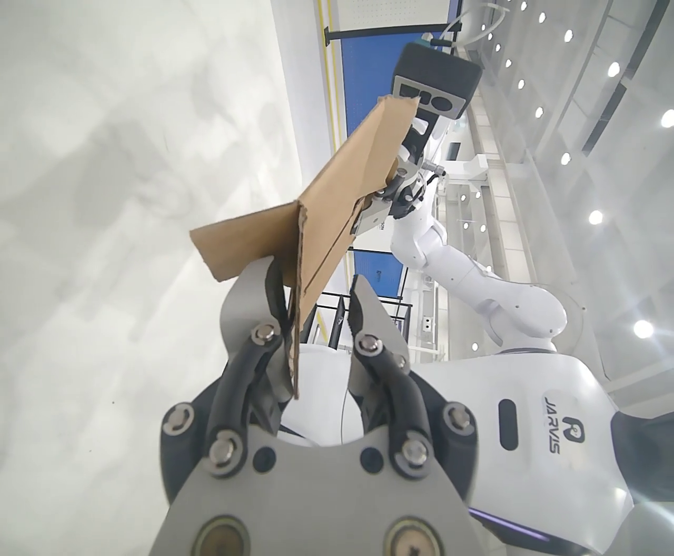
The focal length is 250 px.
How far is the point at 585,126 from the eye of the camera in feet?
10.557

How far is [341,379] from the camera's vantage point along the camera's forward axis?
0.514 m

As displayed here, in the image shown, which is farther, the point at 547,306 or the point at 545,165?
the point at 545,165

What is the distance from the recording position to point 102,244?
0.678 feet

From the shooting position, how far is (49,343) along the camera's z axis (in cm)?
17.5

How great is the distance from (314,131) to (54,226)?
263.1 cm

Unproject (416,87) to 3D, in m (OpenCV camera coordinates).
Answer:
(0.078, -0.162, 0.200)

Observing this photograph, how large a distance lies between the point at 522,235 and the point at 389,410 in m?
5.701

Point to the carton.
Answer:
[342, 179]

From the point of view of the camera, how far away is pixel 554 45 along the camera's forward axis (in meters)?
3.547

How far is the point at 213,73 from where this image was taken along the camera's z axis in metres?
0.296

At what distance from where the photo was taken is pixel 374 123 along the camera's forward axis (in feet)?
0.404

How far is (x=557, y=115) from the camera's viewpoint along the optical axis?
12.043 feet

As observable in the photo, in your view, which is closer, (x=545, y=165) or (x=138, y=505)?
(x=138, y=505)

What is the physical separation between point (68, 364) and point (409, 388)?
0.261 meters

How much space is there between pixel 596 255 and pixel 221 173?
470.1 centimetres

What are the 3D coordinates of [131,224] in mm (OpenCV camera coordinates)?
(-179, -56, 231)

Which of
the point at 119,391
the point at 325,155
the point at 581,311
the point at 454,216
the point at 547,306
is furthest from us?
the point at 454,216
